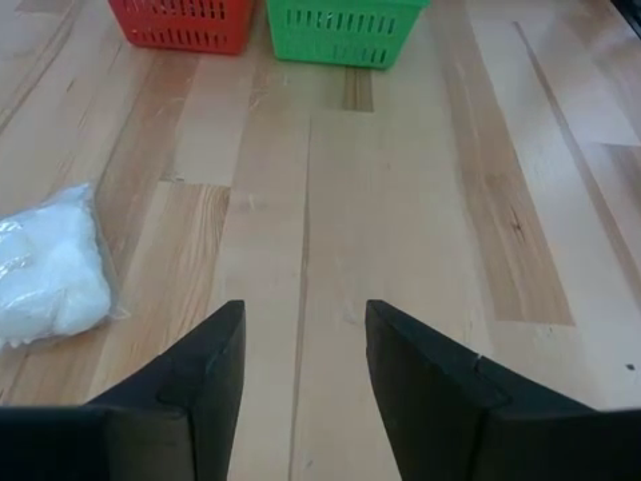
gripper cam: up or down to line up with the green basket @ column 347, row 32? Up
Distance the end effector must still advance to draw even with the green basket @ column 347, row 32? About 9.3 inches
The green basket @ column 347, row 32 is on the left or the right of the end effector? Right
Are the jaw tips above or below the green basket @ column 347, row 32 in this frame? Below
